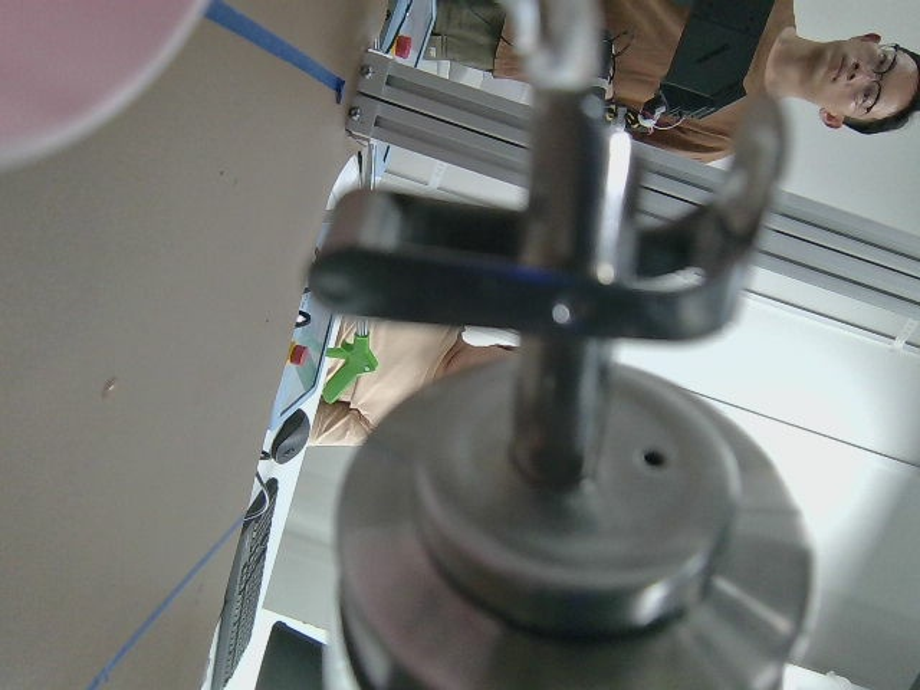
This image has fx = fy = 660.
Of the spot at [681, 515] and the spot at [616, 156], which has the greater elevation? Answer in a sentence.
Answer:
The one that's higher is the spot at [681, 515].
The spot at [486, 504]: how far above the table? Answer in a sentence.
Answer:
Relative to the table, the height of the spot at [486, 504] is 0.170 m.
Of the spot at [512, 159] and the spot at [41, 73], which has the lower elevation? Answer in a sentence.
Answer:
The one that's lower is the spot at [41, 73].
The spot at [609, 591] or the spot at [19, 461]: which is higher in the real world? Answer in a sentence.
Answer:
The one that's higher is the spot at [609, 591].
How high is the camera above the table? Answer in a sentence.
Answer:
The lens's height over the table is 0.157 m.
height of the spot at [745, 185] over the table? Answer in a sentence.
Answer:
Relative to the table, the height of the spot at [745, 185] is 0.197 m.
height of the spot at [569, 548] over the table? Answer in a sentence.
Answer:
Measured up from the table, the spot at [569, 548] is at 0.185 m.
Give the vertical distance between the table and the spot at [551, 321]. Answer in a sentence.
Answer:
The spot at [551, 321] is 0.168 m above the table.
